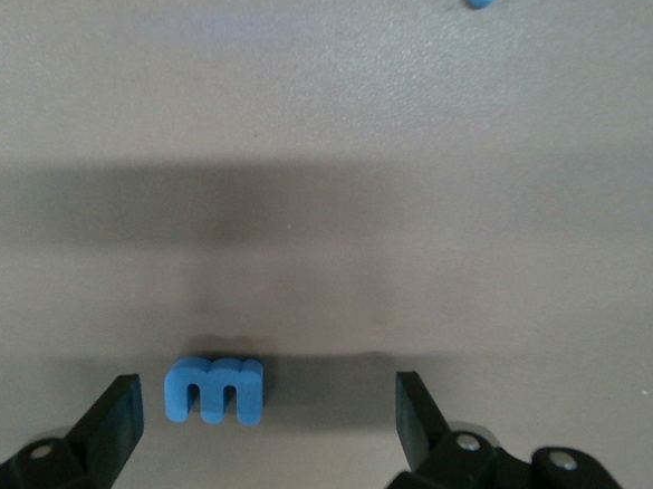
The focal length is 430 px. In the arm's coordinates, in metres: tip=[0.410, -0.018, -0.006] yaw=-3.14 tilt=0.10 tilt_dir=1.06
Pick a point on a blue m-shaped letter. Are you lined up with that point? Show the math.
Blue m-shaped letter: pixel (214, 391)
Where the gripper would land: (270, 375)
Error right in the image ≈ -0.019 m
Error up in the image ≈ 0.000 m
Image right, in the arm's axes = (cos(yaw), sin(yaw)) = (cos(-3.14), sin(-3.14)) = (-1.000, -0.002)
Image up, in the arm's axes = (-sin(yaw), cos(yaw)) = (0.002, -1.000)
Move = error right · image right + error up · image up = -0.019 · (-1.000, -0.002) + 0.000 · (0.002, -1.000) = (0.019, 0.000) m
Target = tip + move = (0.410, -0.018) + (0.019, 0.000) = (0.429, -0.018) m
Length of the move = √(0.019² + 0.000²) = 0.019 m
Lined up (within 0.02 m)? 0.019 < 0.02, so yes
